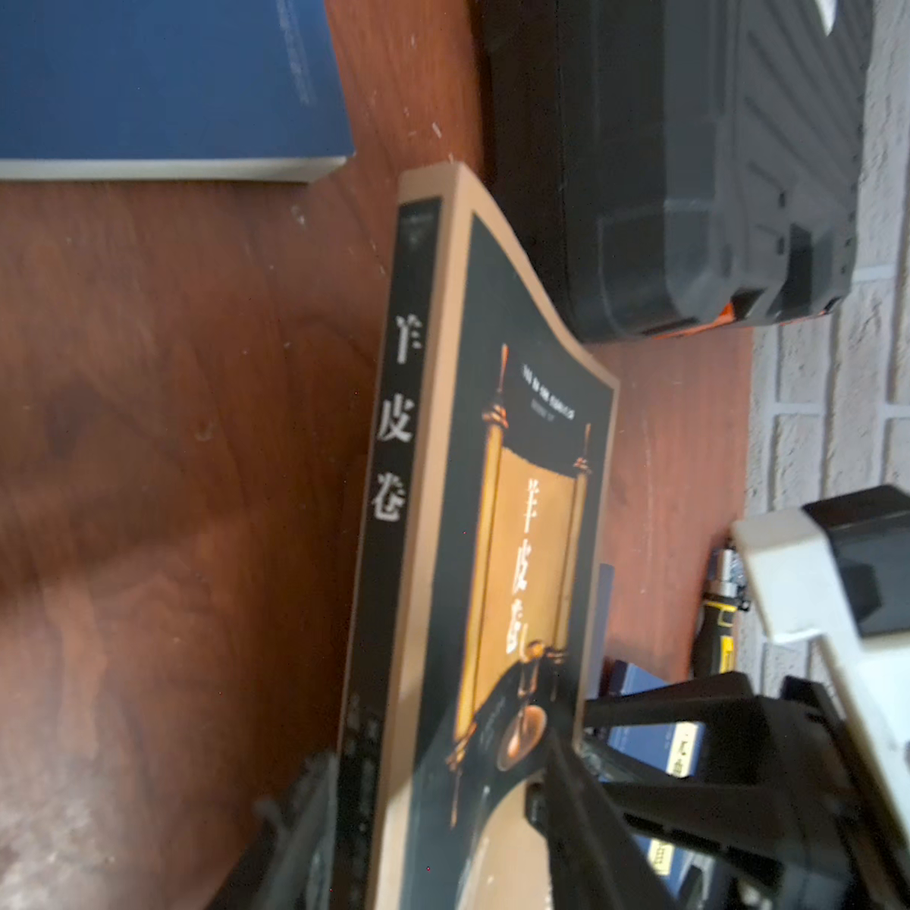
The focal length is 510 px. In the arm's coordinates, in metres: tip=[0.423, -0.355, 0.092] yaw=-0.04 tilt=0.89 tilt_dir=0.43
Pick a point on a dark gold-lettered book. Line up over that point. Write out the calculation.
Dark gold-lettered book: at (494, 400)
Where the gripper would land: (424, 739)
Gap right in the image ≈ 0.025 m
Gap up in the image ≈ 0.062 m
Image right, in the arm's axes = (cos(yaw), sin(yaw)) = (cos(-0.04), sin(-0.04)) = (0.999, -0.040)
Image up, in the arm's axes = (-sin(yaw), cos(yaw)) = (0.040, 0.999)
Move = gap right × image right + gap up × image up = 0.025 × (0.999, -0.040) + 0.062 × (0.040, 0.999) = (0.027, 0.061) m
New position = tip + move = (0.423, -0.355) + (0.027, 0.061) = (0.450, -0.294) m
Distance to move = √(0.027² + 0.061²) = 0.067 m
Lined up before moving (within 0.02 m)? 0.067 ≥ 0.02, so no
